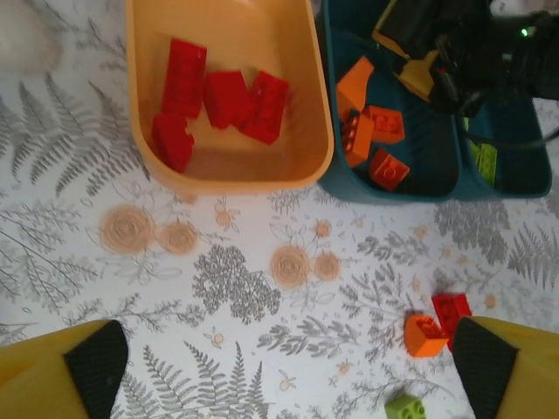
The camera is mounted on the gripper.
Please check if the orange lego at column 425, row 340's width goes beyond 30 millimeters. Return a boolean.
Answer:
true
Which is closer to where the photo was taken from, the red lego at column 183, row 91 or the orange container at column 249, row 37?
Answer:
red lego
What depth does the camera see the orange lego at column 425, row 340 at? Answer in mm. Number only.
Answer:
338
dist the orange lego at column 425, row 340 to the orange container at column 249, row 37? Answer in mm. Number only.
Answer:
363
